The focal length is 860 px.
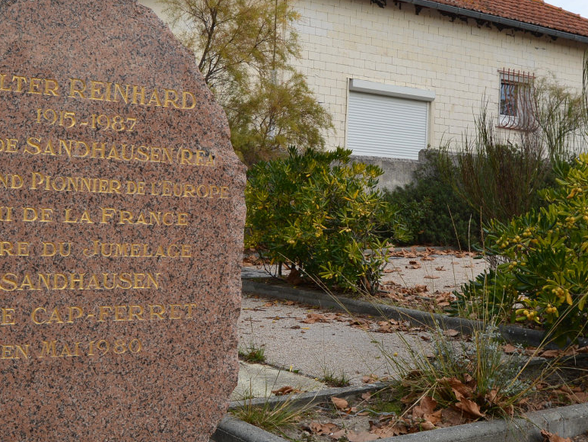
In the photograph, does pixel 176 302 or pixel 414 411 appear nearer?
pixel 176 302

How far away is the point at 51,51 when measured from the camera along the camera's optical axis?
3.43m

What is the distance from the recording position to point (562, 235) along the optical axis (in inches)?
209

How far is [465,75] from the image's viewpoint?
19.8 meters

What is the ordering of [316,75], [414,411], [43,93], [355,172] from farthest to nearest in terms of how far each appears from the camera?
[316,75]
[355,172]
[414,411]
[43,93]

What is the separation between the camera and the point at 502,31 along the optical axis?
801 inches

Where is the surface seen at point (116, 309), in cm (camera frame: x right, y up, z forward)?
(-72, -35, 353)

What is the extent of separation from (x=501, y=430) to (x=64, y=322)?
2180 mm

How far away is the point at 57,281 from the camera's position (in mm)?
3394

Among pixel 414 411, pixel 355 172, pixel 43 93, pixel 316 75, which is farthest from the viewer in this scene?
pixel 316 75

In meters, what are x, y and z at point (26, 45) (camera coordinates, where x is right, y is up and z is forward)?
(-1.07, 0.70, 3.39)

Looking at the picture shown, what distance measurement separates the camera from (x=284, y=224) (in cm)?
933

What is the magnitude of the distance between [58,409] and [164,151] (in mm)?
1120

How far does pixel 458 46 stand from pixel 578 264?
50.8ft

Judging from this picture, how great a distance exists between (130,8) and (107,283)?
118cm

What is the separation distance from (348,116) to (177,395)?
48.0 ft

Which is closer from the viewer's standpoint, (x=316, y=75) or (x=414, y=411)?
(x=414, y=411)

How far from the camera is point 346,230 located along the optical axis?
28.9 feet

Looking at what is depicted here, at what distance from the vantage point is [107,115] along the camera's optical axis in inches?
139

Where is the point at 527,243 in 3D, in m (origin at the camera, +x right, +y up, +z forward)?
(1.45, -0.13, 5.37)

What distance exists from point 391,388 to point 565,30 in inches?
698

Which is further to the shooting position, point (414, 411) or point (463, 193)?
point (463, 193)

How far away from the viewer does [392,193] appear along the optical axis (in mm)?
15524
